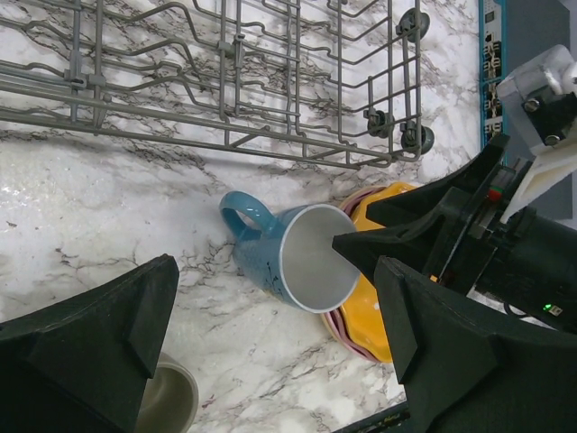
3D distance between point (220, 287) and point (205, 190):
9.1 centimetres.
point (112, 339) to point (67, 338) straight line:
2.1 centimetres.
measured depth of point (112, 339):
9.8 centimetres.
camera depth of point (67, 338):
7.8 centimetres.
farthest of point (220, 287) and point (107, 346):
Point (220, 287).
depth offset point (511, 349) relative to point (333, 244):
-21.8 centimetres.
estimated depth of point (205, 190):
32.4 centimetres.
